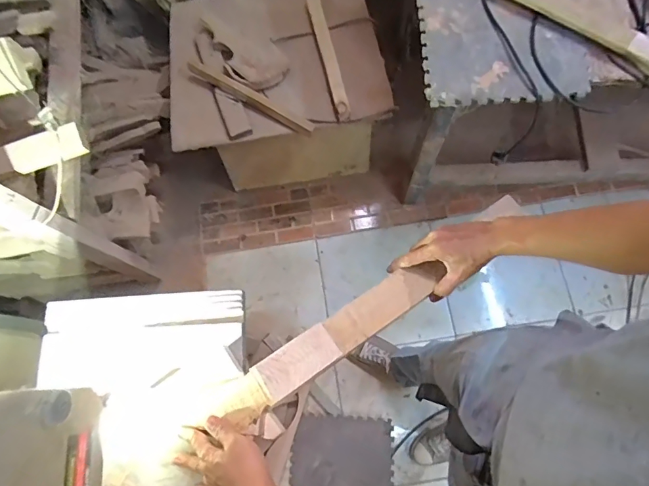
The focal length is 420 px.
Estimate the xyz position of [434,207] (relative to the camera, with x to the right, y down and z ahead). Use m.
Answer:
(0.383, -0.125, 1.473)

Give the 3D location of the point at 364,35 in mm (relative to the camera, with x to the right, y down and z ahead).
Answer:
(123, -634, 1289)

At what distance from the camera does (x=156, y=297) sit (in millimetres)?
647

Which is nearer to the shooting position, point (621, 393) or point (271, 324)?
point (621, 393)

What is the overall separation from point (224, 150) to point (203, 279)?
1.395 ft

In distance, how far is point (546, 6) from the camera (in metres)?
0.82

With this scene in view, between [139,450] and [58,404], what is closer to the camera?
[58,404]

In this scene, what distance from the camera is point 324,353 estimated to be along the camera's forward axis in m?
0.59

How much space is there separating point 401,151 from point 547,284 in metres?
0.68

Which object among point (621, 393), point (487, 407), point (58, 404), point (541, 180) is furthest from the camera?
point (541, 180)

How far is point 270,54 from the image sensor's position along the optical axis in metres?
1.23

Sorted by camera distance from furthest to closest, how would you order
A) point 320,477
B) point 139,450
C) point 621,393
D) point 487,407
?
point 320,477 > point 139,450 > point 487,407 > point 621,393

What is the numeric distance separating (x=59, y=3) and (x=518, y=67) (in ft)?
3.70

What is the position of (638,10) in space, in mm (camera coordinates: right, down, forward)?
(626, -463, 842)

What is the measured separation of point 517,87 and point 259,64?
0.71 m

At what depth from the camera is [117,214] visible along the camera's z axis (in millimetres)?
1141

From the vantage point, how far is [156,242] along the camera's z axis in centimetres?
142.7

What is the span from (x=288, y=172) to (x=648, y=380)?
1.26 m

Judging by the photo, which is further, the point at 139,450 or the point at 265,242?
the point at 265,242

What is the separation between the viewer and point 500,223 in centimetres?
60.1

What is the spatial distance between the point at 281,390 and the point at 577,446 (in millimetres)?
366

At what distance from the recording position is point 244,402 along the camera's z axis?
0.56 metres

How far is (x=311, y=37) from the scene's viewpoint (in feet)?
4.29
